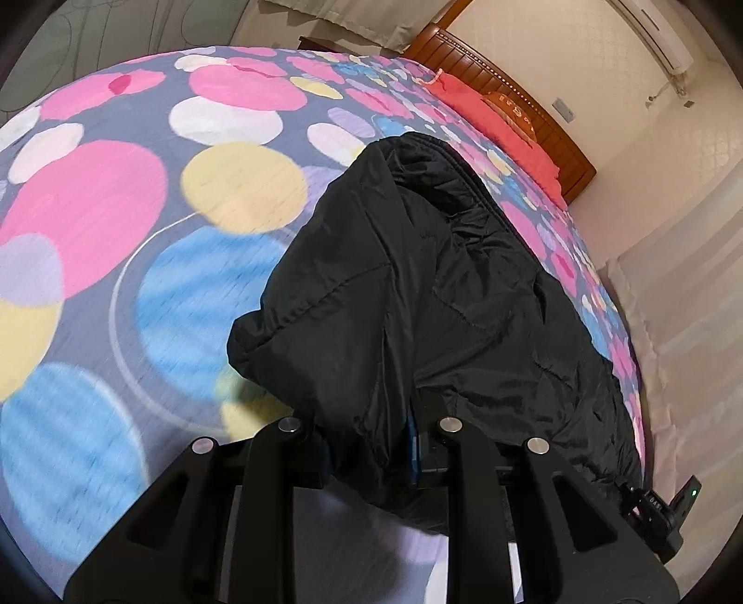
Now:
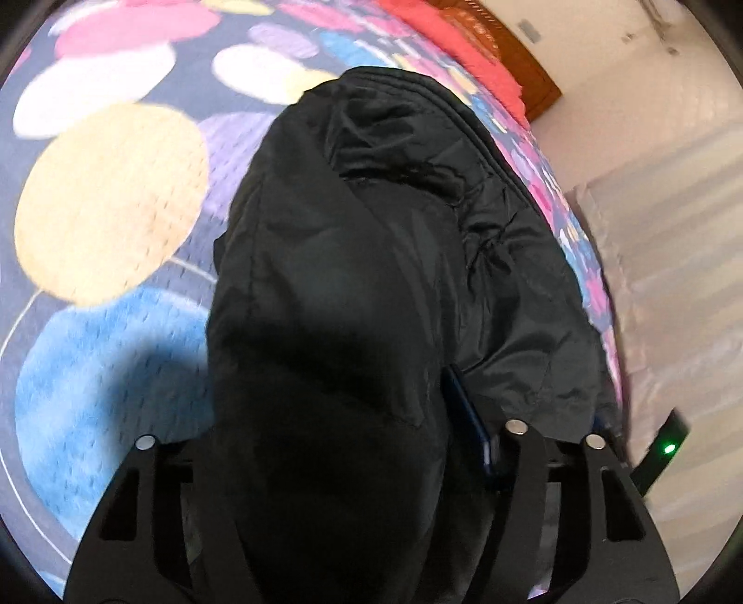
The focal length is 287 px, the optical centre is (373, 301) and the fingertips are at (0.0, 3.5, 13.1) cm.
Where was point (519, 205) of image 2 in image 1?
[499, 228]
